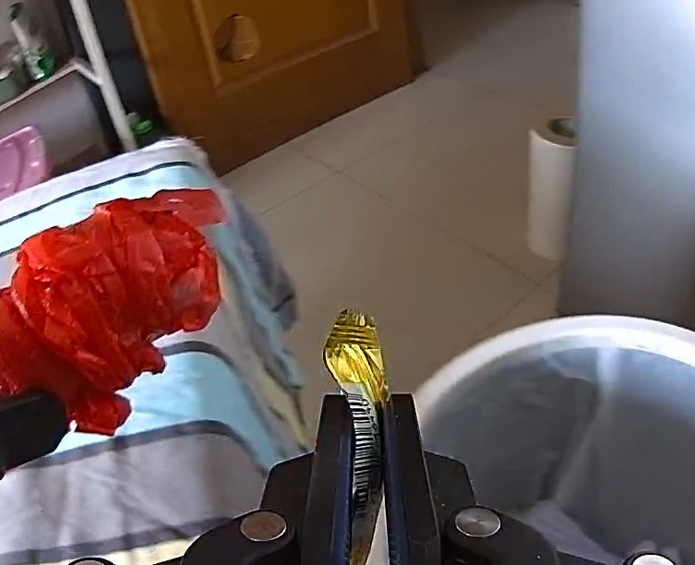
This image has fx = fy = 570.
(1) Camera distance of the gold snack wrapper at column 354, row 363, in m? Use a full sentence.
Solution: The range from the camera to the gold snack wrapper at column 354, row 363 is 0.12 metres.
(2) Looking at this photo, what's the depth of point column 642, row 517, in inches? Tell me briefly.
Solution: The depth of point column 642, row 517 is 13 inches.
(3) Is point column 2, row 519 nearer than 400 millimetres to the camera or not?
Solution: yes
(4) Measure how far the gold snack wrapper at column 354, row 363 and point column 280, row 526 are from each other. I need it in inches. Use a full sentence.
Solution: Measured in 3D, the distance from the gold snack wrapper at column 354, row 363 to point column 280, row 526 is 2 inches.
